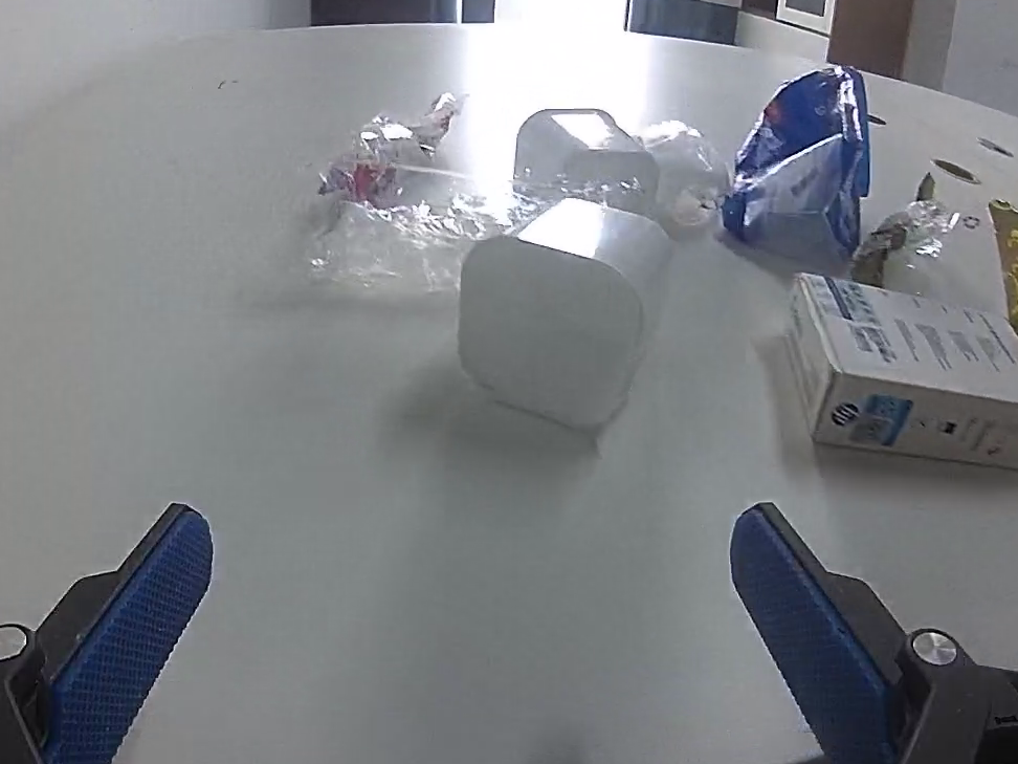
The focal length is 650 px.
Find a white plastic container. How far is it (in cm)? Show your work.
Position in the image: (562, 298)
Endpoints: (463, 271), (649, 336)
Span in the image = √((649 - 463)² + (336 - 271)²) = 197 px
Real span ≈ 6.2 cm
Distance = focal length · real span / span in the image = 650 · 6.2 / 197 = 20.5 cm
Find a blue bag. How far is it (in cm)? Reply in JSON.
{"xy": [801, 165], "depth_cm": 30.8}
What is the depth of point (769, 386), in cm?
23.5
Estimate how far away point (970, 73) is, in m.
1.770
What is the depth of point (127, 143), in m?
0.487
